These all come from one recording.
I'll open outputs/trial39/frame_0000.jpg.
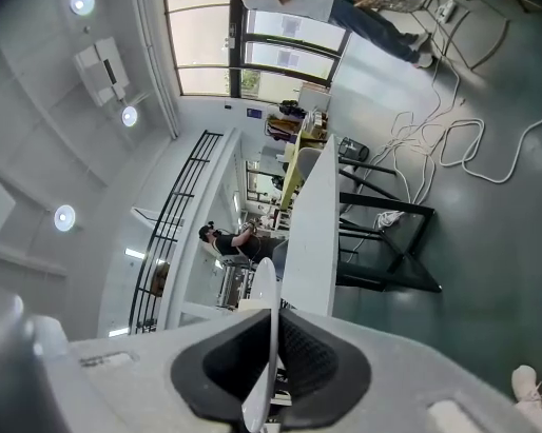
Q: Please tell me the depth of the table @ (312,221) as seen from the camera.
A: 0.65 m
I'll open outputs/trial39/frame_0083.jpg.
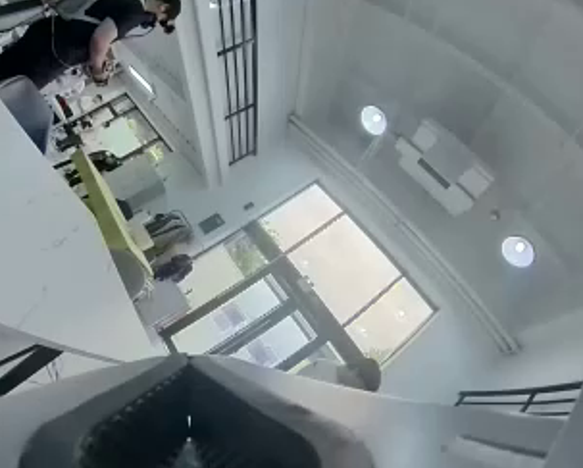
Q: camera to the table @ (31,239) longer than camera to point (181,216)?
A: No
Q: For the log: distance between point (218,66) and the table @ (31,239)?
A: 4.14 m
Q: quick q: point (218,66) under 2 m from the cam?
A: No
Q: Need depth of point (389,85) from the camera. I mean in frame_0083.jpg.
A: 4.91 m
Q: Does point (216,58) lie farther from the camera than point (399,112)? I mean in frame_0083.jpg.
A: No
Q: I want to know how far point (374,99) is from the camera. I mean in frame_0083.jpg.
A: 5.29 m
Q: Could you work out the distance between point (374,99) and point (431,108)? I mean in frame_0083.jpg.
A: 1.11 m
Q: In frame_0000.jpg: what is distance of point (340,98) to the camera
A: 2.71 m
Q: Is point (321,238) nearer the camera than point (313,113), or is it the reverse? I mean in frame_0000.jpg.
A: Point (321,238)
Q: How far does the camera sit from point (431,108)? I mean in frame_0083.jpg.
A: 4.61 m
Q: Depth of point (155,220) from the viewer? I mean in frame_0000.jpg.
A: 4.55 m
